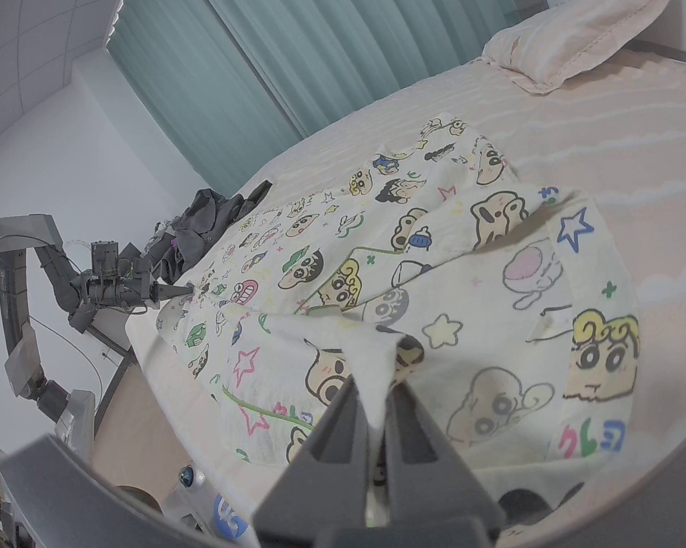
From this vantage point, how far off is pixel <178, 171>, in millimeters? Close to 2272 mm.
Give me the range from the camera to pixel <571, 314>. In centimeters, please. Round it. Estimated at 8 cm.
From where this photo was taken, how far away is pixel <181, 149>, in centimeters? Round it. About 221 cm from the camera.
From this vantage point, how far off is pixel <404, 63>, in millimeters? It's 1051 mm away.
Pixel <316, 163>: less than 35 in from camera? Yes
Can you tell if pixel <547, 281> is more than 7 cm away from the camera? Yes
